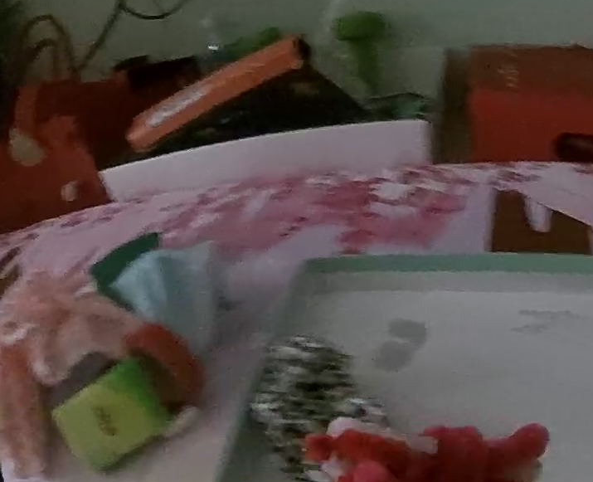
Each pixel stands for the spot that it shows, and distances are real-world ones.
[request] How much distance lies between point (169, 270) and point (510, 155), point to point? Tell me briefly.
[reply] ~0.374 metres
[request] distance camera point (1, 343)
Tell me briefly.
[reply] Roughly 0.299 metres.
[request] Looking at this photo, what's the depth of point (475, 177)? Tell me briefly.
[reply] Roughly 0.446 metres from the viewpoint.
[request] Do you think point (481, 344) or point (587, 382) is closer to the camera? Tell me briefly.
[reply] I'd say point (587, 382).
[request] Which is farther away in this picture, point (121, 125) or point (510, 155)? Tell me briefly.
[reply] That would be point (121, 125).
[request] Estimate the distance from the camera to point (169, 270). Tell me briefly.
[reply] It's about 0.319 metres away.
